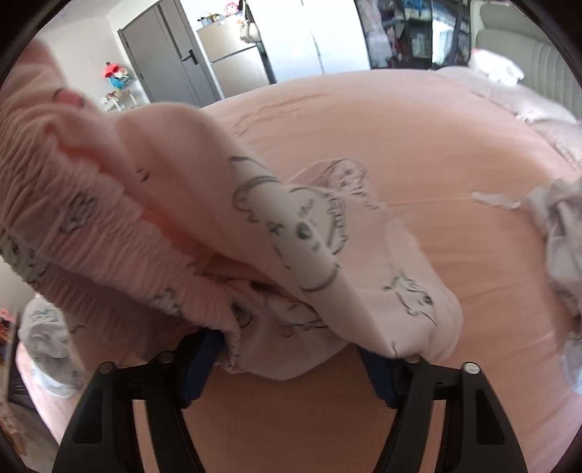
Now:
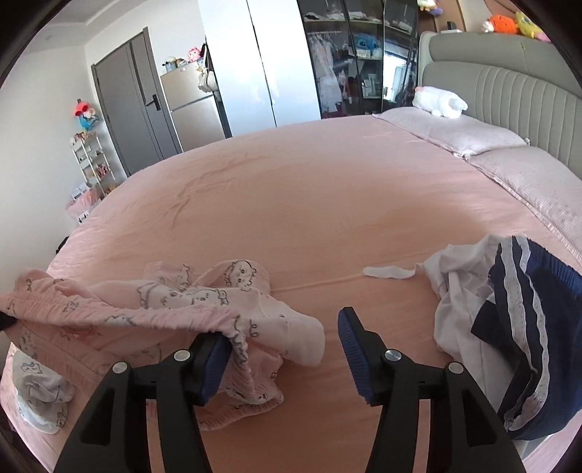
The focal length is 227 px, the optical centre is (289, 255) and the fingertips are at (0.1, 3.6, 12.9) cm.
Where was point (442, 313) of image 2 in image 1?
[553, 246]
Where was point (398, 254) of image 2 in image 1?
[498, 186]
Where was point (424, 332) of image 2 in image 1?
[538, 265]
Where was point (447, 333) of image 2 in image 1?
[563, 264]
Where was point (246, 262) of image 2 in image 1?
[351, 161]
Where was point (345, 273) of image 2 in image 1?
[451, 194]
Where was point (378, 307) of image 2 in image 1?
[496, 232]
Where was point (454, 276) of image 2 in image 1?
[564, 206]
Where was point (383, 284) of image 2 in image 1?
[492, 211]
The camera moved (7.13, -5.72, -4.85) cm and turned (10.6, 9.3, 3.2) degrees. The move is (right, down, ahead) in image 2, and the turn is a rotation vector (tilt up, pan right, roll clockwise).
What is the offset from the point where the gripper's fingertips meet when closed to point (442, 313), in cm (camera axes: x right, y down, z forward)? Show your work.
In image 1: (553, 246)
Lens distortion: too large to triangulate
Depth by eye ≈ 17.2 cm
Right of the camera ≈ 14.2 cm
Down from the camera ≈ 5.5 cm
From the fingertips = (right, down, depth) - fingertips = (14.2, 5.5, 17.2) - (0.1, 3.6, 12.9) = (14.1, 1.9, 4.3) cm
Between the fingers? no
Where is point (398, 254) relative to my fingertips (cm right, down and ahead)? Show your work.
In image 1: (498, 186)
Lens distortion: too large to triangulate
Depth by eye ≈ 27.6 cm
Right of the camera ≈ 14.3 cm
Down from the camera ≈ 0.0 cm
From the fingertips = (right, down, depth) - fingertips = (14.3, 0.0, 27.6) - (0.1, 3.6, 12.9) = (14.2, -3.6, 14.7) cm
Between the fingers? no
